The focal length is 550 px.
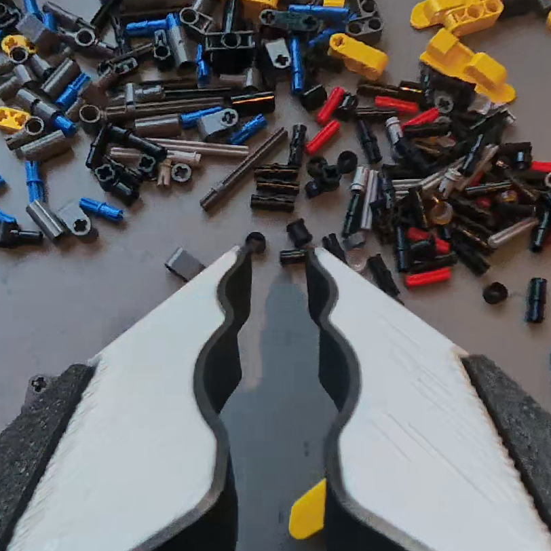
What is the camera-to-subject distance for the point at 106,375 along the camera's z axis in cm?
9.2

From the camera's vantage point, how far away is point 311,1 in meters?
0.23

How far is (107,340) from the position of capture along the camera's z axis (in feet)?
0.63

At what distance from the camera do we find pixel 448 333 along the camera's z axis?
19.3 centimetres

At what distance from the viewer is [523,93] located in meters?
0.22

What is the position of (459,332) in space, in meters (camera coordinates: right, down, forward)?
(0.066, 0.021, 0.193)

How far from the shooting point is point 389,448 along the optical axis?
0.253 feet

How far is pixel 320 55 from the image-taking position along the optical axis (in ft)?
0.71

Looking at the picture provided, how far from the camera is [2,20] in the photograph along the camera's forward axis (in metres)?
0.22

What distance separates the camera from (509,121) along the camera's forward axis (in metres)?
0.21
